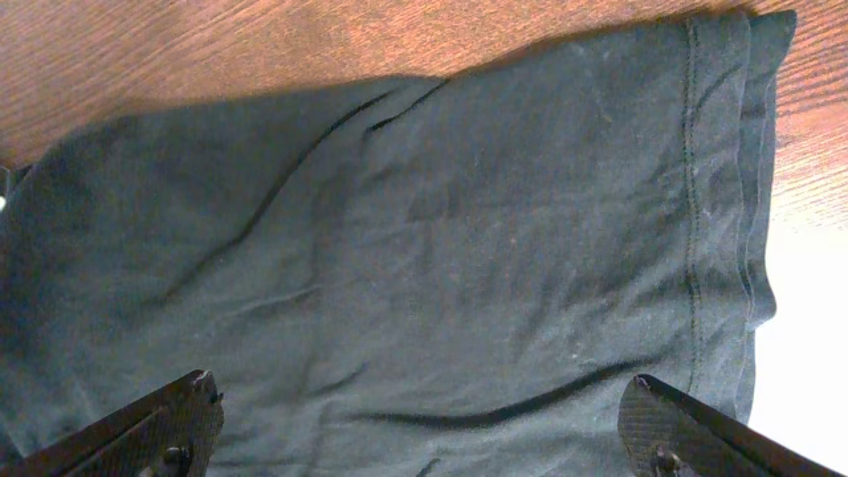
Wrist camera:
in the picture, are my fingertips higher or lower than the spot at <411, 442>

higher

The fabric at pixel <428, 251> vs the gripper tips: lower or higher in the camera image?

higher

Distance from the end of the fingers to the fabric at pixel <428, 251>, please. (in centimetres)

~15cm

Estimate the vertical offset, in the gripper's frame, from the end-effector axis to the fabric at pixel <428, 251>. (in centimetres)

down by 4cm

